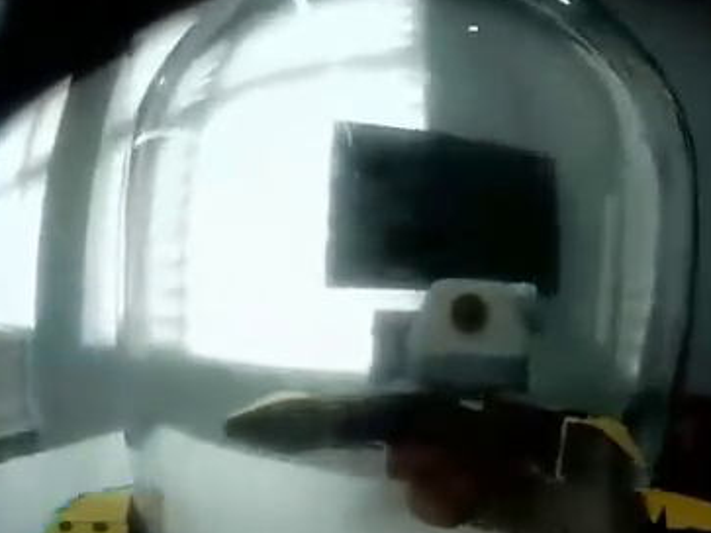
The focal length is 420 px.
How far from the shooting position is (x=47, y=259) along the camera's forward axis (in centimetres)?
206.1

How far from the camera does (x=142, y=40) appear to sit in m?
2.087

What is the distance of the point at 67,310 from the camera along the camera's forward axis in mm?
1930

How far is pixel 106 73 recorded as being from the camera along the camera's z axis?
2155mm

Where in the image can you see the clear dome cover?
(404, 355)

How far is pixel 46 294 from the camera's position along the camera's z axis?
2.026 metres

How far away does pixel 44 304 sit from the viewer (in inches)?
79.57

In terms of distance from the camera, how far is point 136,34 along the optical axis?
6.963ft

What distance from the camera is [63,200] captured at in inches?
81.90
